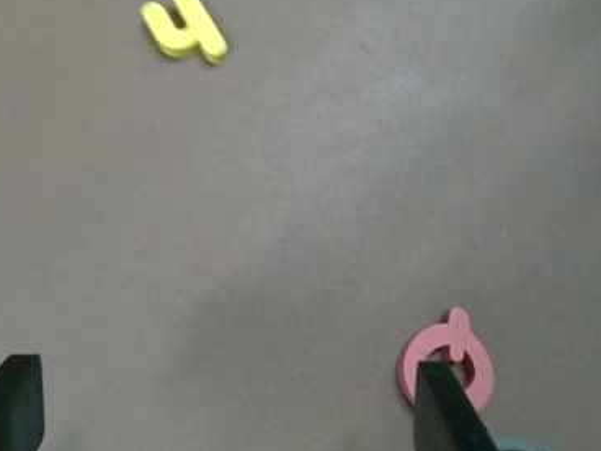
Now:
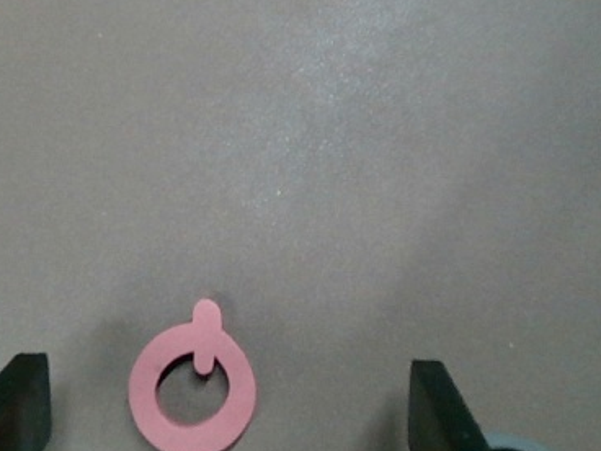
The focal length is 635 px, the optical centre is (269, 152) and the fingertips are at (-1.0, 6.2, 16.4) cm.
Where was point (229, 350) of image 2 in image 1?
[475, 346]
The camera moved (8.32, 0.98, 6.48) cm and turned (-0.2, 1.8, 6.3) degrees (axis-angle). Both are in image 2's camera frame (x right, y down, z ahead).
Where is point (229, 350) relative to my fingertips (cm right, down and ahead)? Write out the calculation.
Match in image 1: (475, 346)
Lens distortion: small
Without the rotation = (475, 346) rotated by (0.2, -1.8, -6.3) degrees = (473, 319)
Parallax in x = 473 − 229 = 244 px
Pixels from centre = 473 − 269 = 204 px
Depth = (focal length × move right − pixels from centre × move ahead) / parallax = (635 × 8.32 − 204 × 6.48) / 244 = (5283.2 − 1321.92) / 244 = 3961.28 / 244 = 16.2 cm
Right of the camera = (x − centre x) × depth / focal length = (229 − 269) × 16.2 / 635 = -1.0 cm
Down from the camera = (y − centre y) × depth / focal length = (350 − 152) × 16.2 / 635 = 5.1 cm
From the fingertips = (right, down, depth) − fingertips = (-1.0, 5.1, 16.2) − (-1.0, 6.2, 16.4) = (0.0, -1.1, -0.2) cm
Is that point where the fingertips would close? maybe
